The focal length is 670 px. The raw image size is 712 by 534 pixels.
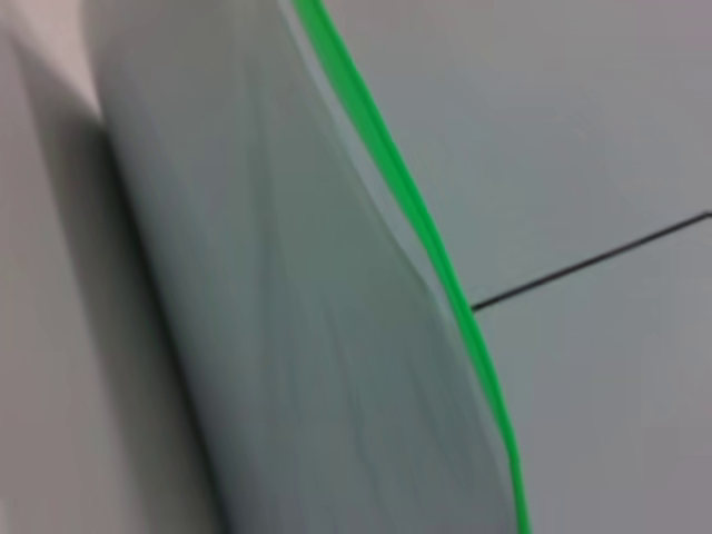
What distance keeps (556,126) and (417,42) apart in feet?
0.342

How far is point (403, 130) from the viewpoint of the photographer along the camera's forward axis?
1.399ft

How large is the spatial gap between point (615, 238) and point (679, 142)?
2.72 inches

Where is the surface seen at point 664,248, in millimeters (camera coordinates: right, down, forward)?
(174, -12, 393)

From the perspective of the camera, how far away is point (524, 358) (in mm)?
392

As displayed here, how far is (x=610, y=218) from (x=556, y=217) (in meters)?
0.030

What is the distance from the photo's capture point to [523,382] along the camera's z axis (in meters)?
0.390

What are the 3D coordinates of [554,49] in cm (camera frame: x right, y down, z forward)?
(11.9, -13.7, 42.4)

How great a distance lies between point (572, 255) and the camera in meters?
0.398

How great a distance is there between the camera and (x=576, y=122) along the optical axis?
0.413m

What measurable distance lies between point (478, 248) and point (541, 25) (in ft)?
0.490

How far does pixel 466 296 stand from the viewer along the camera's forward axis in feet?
1.307

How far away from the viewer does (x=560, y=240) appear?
1.315 ft

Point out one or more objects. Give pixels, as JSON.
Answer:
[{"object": "zipper", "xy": [423, 228]}, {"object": "bag", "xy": [302, 335]}]

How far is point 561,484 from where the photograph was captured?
1.246 feet
